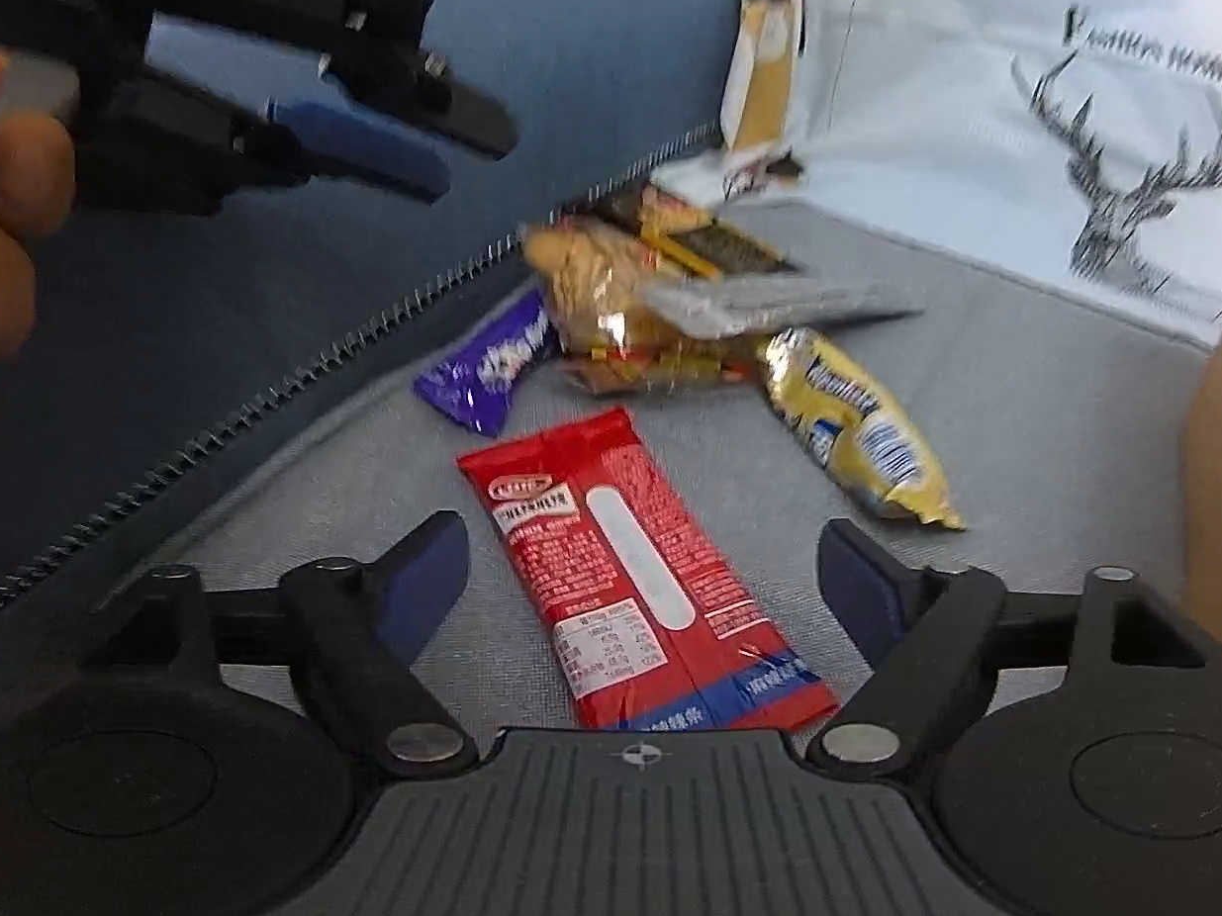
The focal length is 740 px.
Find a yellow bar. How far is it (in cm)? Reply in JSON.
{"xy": [860, 439], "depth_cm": 24.9}
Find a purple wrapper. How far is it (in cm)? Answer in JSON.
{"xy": [494, 375], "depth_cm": 28.1}
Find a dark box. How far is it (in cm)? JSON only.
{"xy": [711, 246], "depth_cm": 34.9}
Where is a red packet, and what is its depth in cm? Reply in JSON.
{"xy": [642, 573], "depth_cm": 21.8}
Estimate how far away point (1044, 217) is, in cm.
42.4
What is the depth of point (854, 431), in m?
0.25
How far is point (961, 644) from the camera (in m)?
0.07
